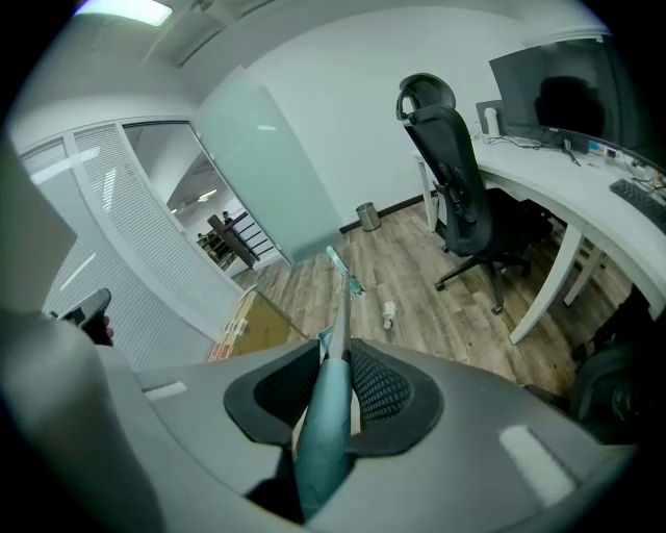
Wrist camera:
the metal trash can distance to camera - 186.9 cm
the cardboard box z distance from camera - 100.6 cm
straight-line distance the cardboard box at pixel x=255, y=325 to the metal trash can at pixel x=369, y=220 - 163.5 cm
